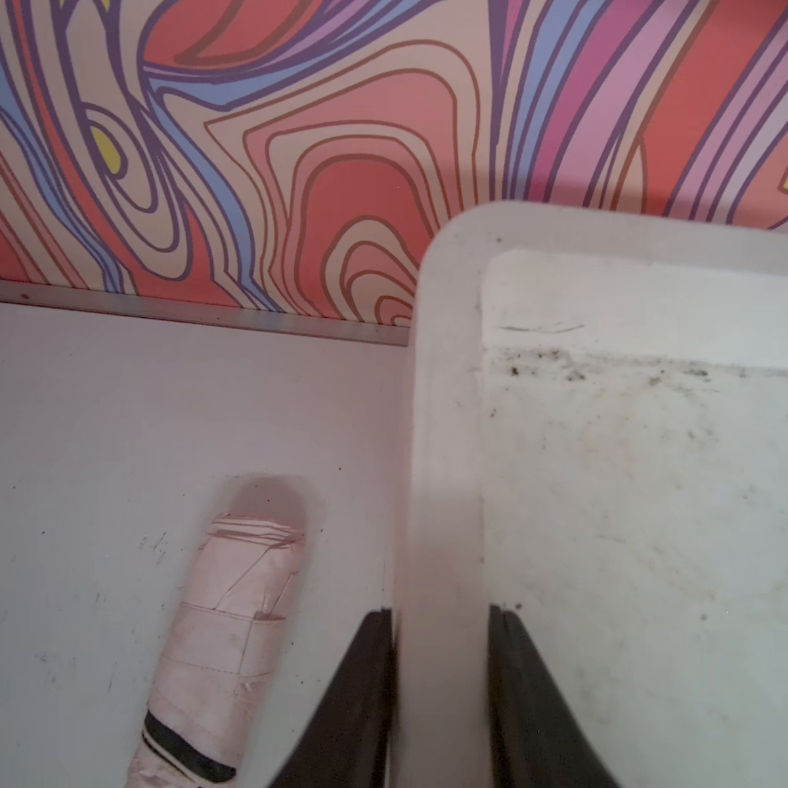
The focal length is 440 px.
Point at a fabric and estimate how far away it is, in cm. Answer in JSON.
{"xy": [219, 658], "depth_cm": 25.7}
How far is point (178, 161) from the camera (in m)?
0.31
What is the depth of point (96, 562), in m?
0.31
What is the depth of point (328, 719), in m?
0.07
